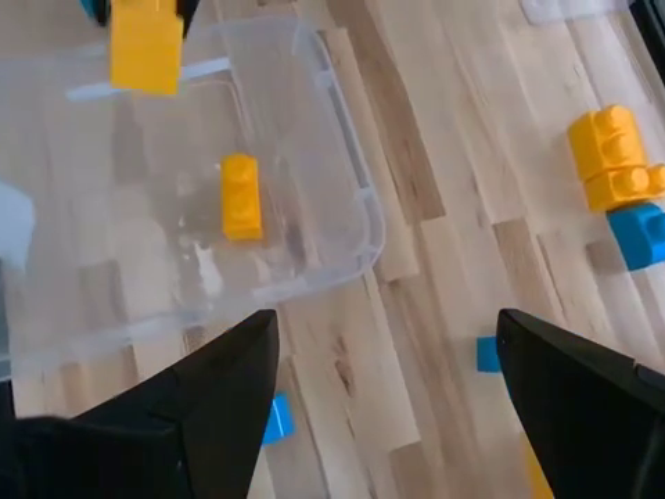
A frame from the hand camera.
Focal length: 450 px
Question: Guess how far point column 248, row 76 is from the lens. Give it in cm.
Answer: 46.1 centimetres

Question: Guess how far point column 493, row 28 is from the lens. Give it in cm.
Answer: 51.1 centimetres

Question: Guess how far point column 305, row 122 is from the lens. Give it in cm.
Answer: 45.7 centimetres

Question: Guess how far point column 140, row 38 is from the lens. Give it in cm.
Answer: 22.1 centimetres

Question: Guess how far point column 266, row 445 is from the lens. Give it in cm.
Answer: 38.1 centimetres

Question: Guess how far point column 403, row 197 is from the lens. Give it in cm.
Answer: 44.9 centimetres

